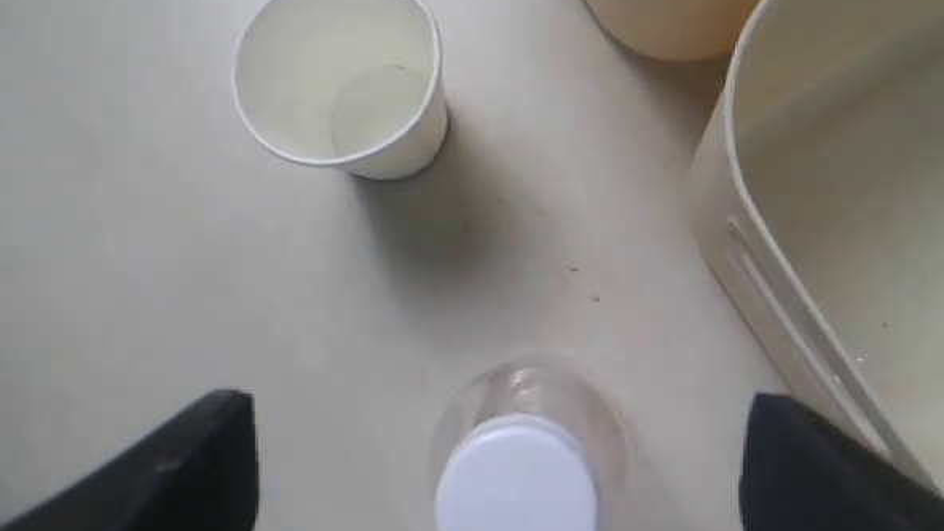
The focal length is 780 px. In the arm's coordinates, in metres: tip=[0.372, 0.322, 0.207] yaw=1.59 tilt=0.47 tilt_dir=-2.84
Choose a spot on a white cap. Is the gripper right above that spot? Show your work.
White cap: pixel (514, 504)
Spot straight below the gripper: (566, 360)
Error right in the image ~ -0.004 m
Error up in the image ~ -0.024 m
Image right, in the arm's axes = (cos(yaw), sin(yaw)) = (cos(1.59), sin(1.59)) = (-0.019, 1.000)
Image up, in the arm's axes = (-sin(yaw), cos(yaw)) = (-1.000, -0.019)
Move = error right * image right + error up * image up = -0.004 * (-0.019, 1.000) + (-0.024) * (-1.000, -0.019) = (0.024, -0.004) m
New position = tip + move = (0.372, 0.322) + (0.024, -0.004) = (0.396, 0.318) m
Length of the move = sqrt(0.024**2 + (-0.004)**2) = 0.024 m
Lined up (within 0.02 m)? 0.024 >= 0.02, so no
